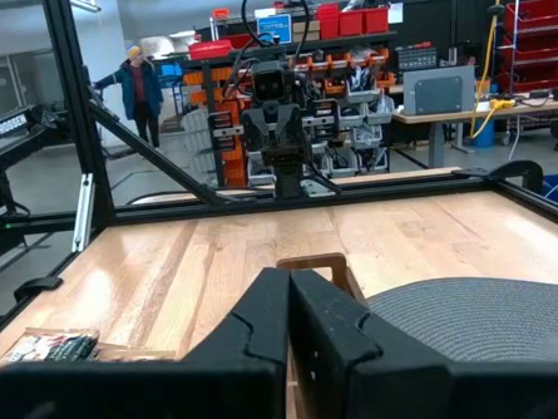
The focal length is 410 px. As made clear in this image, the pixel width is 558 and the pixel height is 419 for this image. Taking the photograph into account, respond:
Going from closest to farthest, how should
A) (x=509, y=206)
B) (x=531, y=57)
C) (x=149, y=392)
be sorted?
(x=149, y=392)
(x=509, y=206)
(x=531, y=57)

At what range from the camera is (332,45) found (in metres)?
2.091

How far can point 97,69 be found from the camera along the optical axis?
14.645ft

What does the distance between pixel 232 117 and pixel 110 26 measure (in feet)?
9.148

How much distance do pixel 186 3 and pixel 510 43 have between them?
3188 millimetres

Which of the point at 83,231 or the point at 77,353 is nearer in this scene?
the point at 77,353

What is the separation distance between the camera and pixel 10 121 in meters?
0.757

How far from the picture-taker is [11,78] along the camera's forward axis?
161.96 inches

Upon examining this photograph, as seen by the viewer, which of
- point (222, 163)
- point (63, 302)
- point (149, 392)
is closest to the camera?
point (149, 392)

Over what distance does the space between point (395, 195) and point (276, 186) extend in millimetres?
215

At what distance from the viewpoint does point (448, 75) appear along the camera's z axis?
2122 mm

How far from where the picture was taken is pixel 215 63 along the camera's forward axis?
98.69 inches

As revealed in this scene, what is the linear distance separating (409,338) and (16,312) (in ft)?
1.815

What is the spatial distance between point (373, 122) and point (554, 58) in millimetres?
2536

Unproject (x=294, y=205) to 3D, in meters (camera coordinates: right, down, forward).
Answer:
(0.026, -0.008, 0.759)

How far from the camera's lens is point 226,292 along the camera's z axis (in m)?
0.493

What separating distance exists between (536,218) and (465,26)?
430.3 centimetres

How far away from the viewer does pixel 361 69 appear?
6.904 ft

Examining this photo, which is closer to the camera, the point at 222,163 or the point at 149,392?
the point at 149,392

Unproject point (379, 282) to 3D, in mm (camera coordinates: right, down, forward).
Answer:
(115, 85, 487)

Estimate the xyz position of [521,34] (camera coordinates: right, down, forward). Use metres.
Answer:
(2.087, -1.515, 3.688)

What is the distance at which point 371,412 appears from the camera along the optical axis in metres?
0.055

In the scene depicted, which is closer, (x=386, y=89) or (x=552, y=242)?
(x=552, y=242)
